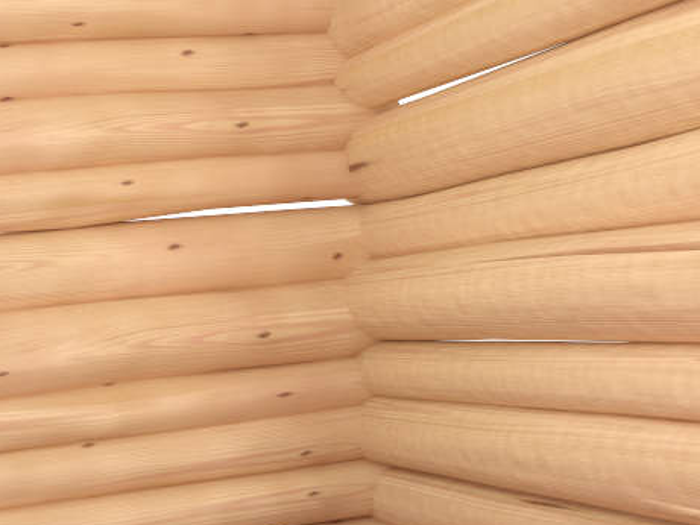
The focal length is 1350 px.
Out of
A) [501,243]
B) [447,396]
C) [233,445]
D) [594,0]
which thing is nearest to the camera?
[594,0]

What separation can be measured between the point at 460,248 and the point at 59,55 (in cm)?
230

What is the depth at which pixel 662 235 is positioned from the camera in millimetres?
5236

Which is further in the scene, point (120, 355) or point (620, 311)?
point (120, 355)

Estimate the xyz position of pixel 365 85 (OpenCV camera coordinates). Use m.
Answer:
(0.07, -0.95, 7.39)

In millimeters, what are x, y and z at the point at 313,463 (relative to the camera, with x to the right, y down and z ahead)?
(-203, 1129, 7550)

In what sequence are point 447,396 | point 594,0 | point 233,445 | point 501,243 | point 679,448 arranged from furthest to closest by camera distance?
point 233,445
point 447,396
point 501,243
point 594,0
point 679,448

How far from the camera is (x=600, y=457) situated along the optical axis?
5.56m

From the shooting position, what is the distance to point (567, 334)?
19.1 ft

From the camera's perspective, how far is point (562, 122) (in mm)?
5797

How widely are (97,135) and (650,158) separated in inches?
116

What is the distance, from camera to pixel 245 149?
741 cm

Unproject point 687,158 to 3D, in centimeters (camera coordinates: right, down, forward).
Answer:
(122, -37, 514)

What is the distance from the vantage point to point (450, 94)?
262 inches

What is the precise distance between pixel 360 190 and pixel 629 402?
8.84 feet

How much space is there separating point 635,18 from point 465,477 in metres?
2.41

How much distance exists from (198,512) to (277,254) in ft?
4.86

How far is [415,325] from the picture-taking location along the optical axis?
688cm

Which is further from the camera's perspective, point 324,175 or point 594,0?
point 324,175

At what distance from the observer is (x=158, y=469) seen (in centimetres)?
710

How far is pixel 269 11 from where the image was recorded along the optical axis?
738 cm

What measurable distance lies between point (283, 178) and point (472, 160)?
138 cm
